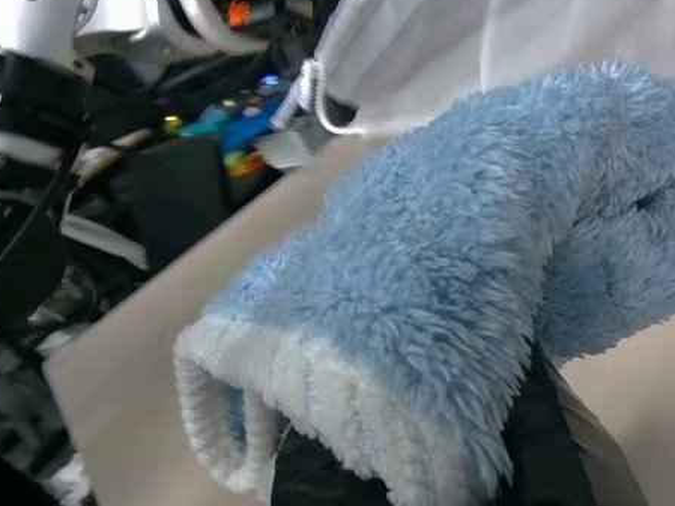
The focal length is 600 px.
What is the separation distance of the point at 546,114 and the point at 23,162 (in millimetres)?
292

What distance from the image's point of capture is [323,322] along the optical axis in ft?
0.204

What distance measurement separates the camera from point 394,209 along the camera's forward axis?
70 mm

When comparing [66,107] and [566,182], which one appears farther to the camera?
[66,107]

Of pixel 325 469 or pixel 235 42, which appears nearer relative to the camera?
pixel 325 469

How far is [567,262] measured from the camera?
0.085 meters

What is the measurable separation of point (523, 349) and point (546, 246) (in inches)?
0.53

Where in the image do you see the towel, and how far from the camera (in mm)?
(483, 310), 60 mm

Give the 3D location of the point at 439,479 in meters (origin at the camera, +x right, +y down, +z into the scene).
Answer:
(0.010, 0.021, 0.055)

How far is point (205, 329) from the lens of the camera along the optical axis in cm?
8.2

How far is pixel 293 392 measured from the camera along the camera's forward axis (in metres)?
0.061

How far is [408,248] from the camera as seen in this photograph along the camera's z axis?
0.211 ft

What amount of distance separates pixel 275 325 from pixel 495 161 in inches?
1.25

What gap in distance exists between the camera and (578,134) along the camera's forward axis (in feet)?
0.242

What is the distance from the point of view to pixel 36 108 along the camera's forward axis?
29.9 cm

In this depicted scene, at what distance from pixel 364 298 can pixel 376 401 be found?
0.037 feet

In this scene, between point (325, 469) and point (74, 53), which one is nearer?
point (325, 469)

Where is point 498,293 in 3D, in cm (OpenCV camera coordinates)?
(1.7, 0.4, 6.1)
